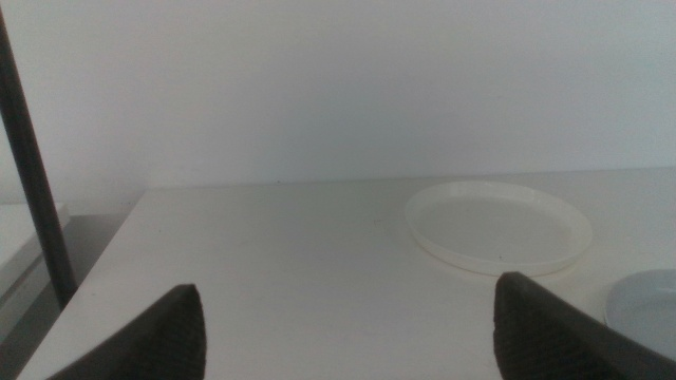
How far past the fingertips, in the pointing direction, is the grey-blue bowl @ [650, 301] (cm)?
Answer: Around 25.0 centimetres to go.
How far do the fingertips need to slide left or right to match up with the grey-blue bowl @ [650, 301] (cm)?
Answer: Best guess: 26.4 centimetres to the right.
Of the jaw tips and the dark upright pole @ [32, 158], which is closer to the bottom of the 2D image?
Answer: The jaw tips are nearer the bottom of the 2D image than the dark upright pole @ [32, 158].
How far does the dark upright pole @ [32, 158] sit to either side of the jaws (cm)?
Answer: Roughly 25.5 centimetres to the left.
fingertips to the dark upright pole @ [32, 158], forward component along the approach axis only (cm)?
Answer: 27.9 centimetres ahead.
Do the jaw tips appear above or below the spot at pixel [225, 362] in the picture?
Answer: In the picture, the jaw tips are above the spot at pixel [225, 362].
